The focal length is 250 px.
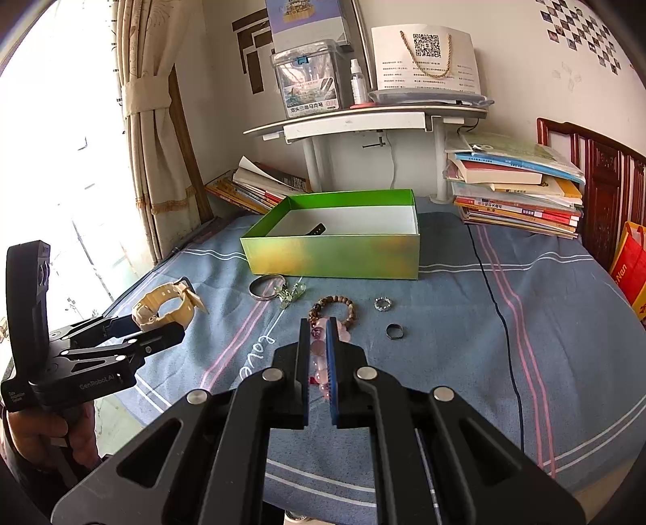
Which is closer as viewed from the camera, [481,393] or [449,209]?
[481,393]

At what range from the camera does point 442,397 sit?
0.058m

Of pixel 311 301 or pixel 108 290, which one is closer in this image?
pixel 311 301

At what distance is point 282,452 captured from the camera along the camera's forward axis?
16.9cm

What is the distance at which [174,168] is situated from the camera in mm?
509

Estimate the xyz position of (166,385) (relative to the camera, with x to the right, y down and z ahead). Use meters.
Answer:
(-0.191, 0.153, 0.240)

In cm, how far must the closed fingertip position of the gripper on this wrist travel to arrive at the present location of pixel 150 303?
16.5

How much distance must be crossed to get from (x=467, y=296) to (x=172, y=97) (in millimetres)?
781

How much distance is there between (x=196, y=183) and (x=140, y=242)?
0.740 ft

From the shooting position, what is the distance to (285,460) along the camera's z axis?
0.530ft

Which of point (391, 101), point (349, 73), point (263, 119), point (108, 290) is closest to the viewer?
point (391, 101)

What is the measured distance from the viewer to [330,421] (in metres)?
0.191

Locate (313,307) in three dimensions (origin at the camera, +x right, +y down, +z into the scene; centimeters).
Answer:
(-0.8, 6.0, 32.6)

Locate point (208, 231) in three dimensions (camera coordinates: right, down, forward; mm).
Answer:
(-312, -87, 645)

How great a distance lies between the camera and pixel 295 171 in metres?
0.733

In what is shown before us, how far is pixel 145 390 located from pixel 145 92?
597mm

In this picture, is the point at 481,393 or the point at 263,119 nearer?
the point at 481,393

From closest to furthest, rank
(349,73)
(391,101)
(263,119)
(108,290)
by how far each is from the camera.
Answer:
1. (391,101)
2. (349,73)
3. (108,290)
4. (263,119)

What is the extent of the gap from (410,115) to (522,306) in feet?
1.051

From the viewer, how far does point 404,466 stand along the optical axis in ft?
0.123

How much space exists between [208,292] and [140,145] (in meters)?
0.390

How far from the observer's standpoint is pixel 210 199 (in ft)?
2.218

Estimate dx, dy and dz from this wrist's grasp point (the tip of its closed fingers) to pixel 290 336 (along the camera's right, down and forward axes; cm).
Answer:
(-3.5, 5.2, 16.0)

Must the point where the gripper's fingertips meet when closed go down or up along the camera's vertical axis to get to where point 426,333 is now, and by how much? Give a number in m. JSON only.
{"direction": "down", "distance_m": 0.044}

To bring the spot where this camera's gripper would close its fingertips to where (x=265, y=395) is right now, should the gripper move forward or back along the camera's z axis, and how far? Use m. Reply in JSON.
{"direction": "back", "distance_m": 0.064}

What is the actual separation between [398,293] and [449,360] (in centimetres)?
12.4

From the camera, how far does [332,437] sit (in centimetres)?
17.8
